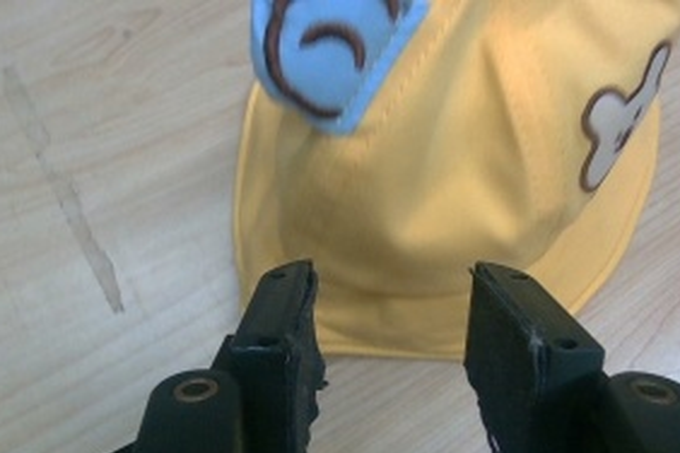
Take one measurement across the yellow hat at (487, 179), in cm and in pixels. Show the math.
Physical size ≈ 18.7 cm
Opposite edges: (237, 179), (649, 179)
Size in pixels = 649 − 237 = 412 px
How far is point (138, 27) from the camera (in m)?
0.27
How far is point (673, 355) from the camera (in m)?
0.22
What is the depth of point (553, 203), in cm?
16.2
